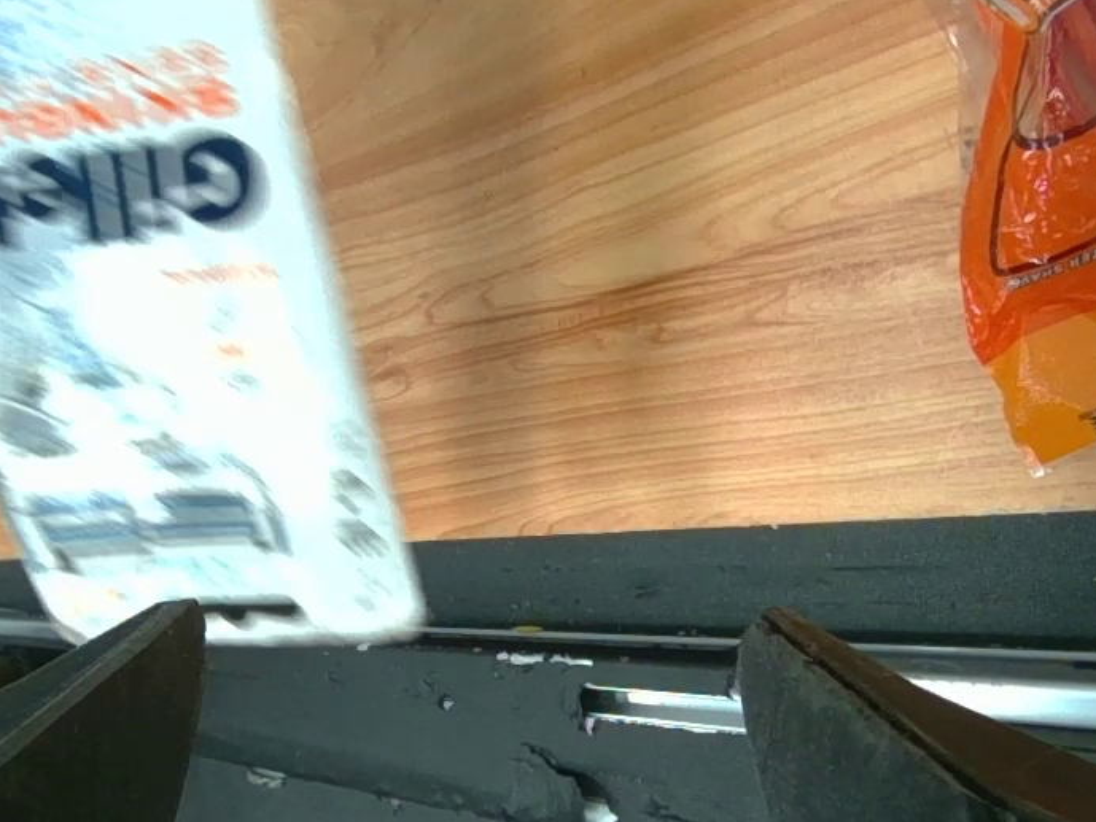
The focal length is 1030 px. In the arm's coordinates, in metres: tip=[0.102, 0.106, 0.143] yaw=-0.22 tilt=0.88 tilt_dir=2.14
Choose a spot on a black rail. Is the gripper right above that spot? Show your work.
Black rail: at (945, 577)
Where the gripper would land: (842, 439)
Gap right in the image ≈ 0.025 m
Gap up in the image ≈ -0.032 m
Image right, in the arm's axes = (cos(yaw), sin(yaw)) = (cos(-0.22), sin(-0.22)) = (0.976, -0.218)
Image up, in the arm's axes = (-sin(yaw), cos(yaw)) = (0.218, 0.976)
Move = gap right * image right + gap up * image up = 0.025 * (0.976, -0.218) + (-0.032) * (0.218, 0.976) = (0.017, -0.037) m
New position = tip + move = (0.102, 0.106) + (0.017, -0.037) = (0.119, 0.069) m
Length of the move = sqrt(0.017^2 + (-0.037)^2) = 0.041 m
Lined up (within 0.02 m)? 0.041 >= 0.02, so no
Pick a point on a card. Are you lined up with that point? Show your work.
Card: at (110, 291)
Where the gripper would land: (842, 439)
Gap right in the image ≈ -0.110 m
Gap up in the image ≈ 0.039 m
Image right, in the arm's axes = (cos(yaw), sin(yaw)) = (cos(-0.22), sin(-0.22)) = (0.976, -0.218)
Image up, in the arm's axes = (-sin(yaw), cos(yaw)) = (0.218, 0.976)
Move = gap right * image right + gap up * image up = -0.110 * (0.976, -0.218) + 0.039 * (0.218, 0.976) = (-0.099, 0.062) m
New position = tip + move = (0.102, 0.106) + (-0.099, 0.062) = (0.003, 0.168) m
Length of the move = sqrt((-0.099)^2 + 0.062^2) = 0.117 m
Lined up (within 0.02 m)? 0.117 >= 0.02, so no
